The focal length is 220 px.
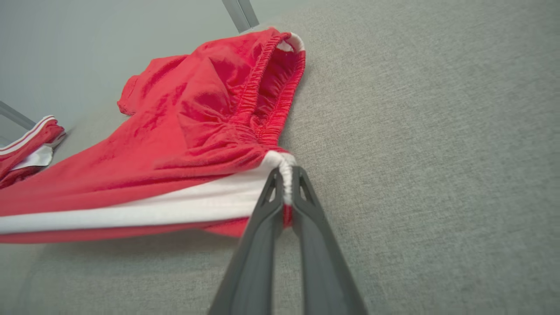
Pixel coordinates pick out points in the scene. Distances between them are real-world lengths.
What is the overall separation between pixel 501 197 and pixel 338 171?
8.6 cm

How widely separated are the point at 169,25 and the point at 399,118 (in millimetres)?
743

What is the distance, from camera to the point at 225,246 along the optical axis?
15.4cm

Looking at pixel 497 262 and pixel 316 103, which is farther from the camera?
pixel 316 103

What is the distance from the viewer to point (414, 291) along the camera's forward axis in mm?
106

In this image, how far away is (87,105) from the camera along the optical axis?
32.02 inches

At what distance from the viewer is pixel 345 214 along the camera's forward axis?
134mm

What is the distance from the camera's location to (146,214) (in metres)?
0.130

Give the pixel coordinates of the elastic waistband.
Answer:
(286, 168)

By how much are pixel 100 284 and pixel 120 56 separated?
775mm

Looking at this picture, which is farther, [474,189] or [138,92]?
[138,92]

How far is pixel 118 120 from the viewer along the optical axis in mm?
335

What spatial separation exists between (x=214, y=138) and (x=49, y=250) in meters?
0.263

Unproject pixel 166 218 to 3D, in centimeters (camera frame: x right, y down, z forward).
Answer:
(-6.8, 3.7, 12.8)

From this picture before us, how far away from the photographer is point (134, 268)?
0.175m

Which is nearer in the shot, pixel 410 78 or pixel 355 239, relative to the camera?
pixel 355 239

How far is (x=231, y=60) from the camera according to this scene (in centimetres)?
19.3

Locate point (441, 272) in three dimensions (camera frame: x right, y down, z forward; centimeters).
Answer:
(8.1, 5.8, 10.5)
